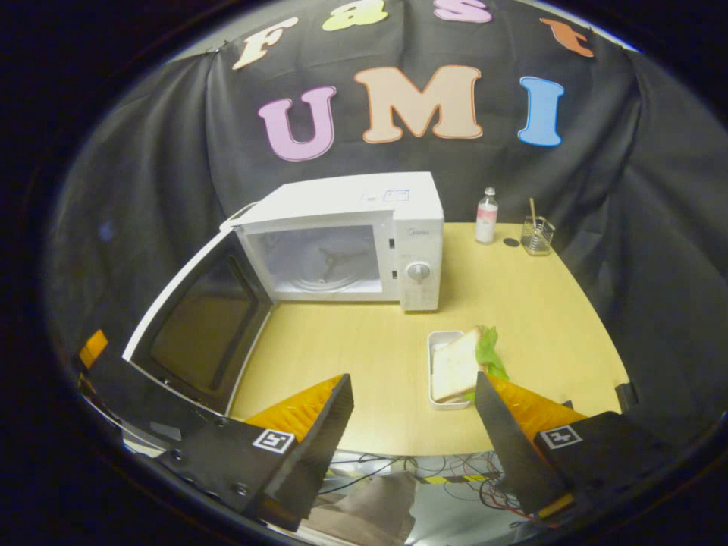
From where this photo was taken, how far away is the point at (340,360) (centimetres)? 45.0 centimetres
From where this photo was taken, how far away is the point at (302,241) (centimetres)? 71.2 centimetres
From where this photo was taken, how far away is the point at (519,176) (centimetres)? 61.4 centimetres
From where this photo was taken, how far away is the point at (464,227) (centimetres)? 78.0 centimetres
From where this photo was taken, how far away is the point at (553,333) (centimetres)? 38.0 centimetres
From where this photo was taken, how far away is the point at (593,345) (centimetres)? 32.0 centimetres
